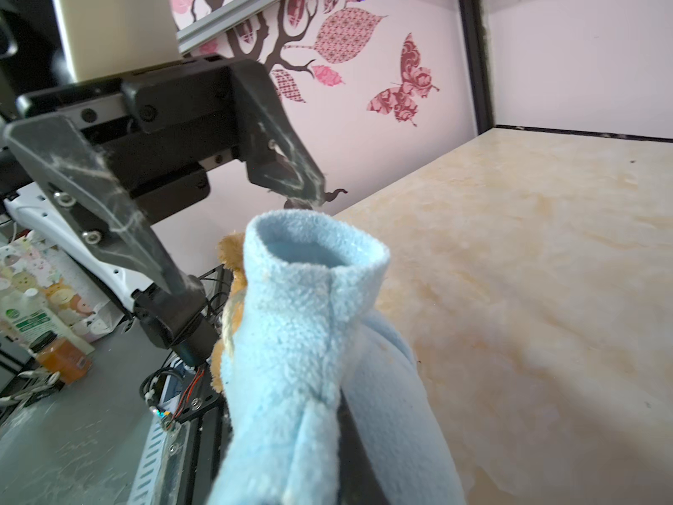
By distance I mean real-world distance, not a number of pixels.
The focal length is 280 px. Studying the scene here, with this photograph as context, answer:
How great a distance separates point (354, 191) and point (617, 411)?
606mm

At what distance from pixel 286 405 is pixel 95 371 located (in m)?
0.715

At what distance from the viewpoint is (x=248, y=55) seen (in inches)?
22.44

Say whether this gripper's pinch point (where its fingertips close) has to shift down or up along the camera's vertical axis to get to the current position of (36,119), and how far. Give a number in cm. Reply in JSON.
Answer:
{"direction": "up", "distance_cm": 9.4}

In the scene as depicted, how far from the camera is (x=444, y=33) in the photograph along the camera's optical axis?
26.14 inches

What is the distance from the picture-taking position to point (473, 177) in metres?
0.579

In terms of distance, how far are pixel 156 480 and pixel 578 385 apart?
43.7 centimetres

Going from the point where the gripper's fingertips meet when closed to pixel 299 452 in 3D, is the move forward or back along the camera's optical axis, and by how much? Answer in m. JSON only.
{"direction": "back", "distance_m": 0.035}

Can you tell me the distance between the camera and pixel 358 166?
73.2 centimetres

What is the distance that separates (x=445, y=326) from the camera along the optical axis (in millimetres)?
345

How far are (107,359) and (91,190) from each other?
0.668 m

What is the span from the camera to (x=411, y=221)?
1.777 feet

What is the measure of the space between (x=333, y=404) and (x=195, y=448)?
0.371 m

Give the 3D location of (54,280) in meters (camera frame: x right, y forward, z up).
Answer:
(-0.627, 0.587, -0.058)

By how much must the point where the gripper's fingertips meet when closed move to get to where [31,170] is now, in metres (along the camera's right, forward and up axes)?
(-0.110, 0.003, 0.076)

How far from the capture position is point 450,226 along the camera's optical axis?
1.590 feet

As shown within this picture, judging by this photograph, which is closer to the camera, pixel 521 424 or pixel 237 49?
pixel 521 424

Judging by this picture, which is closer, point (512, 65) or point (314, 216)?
point (314, 216)

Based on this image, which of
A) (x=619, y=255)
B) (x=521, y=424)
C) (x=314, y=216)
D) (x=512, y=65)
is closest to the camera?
(x=314, y=216)

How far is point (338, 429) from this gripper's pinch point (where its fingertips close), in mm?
30

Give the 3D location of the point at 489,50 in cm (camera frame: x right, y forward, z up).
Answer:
(35.8, 67.5, 44.7)

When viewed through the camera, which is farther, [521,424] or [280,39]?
[280,39]

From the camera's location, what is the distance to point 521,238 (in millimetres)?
406

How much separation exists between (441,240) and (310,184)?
1.224 ft

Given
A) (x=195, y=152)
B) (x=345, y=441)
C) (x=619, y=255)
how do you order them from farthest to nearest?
(x=619, y=255)
(x=195, y=152)
(x=345, y=441)

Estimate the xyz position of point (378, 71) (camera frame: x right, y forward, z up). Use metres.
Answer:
(0.097, 0.656, 0.399)

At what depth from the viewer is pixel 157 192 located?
0.490 feet
